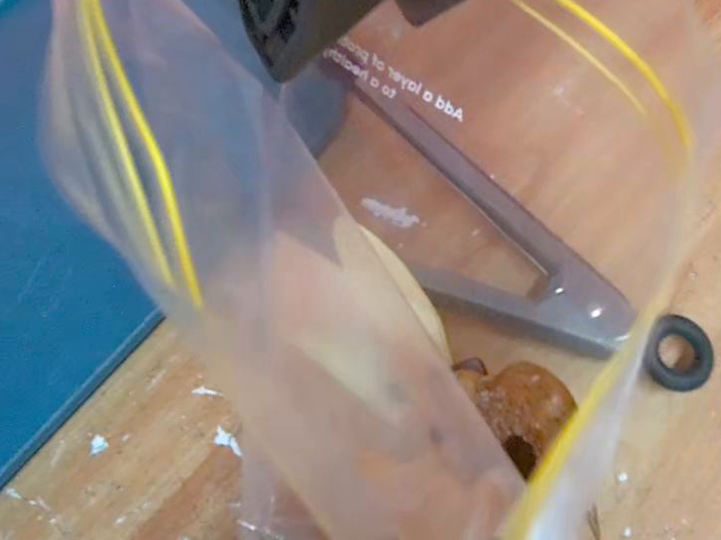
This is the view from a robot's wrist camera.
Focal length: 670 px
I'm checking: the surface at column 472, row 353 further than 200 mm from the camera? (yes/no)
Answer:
Yes
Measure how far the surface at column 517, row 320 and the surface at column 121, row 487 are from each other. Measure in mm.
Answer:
Just about 153 mm.
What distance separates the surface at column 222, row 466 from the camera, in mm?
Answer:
Around 253 mm.
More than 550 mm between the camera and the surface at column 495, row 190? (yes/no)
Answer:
No
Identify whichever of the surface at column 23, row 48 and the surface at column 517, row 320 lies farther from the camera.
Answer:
The surface at column 23, row 48 is the more distant one.
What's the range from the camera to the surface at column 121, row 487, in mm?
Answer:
Roughly 261 mm.
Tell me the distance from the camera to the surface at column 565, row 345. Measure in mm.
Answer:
I'd say 230 mm.
